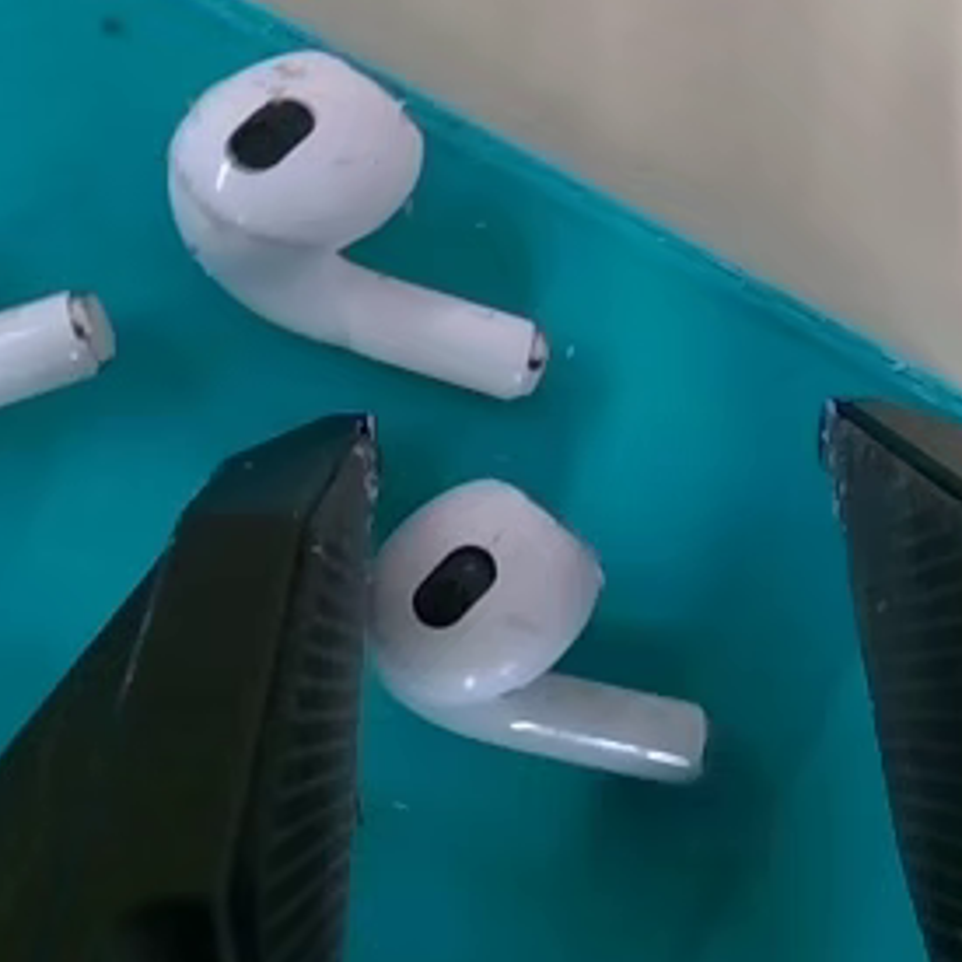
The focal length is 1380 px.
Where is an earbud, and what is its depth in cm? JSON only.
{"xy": [487, 592], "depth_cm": 10.3}
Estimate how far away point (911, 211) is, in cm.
13.0
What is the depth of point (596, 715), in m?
0.110
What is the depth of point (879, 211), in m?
0.130
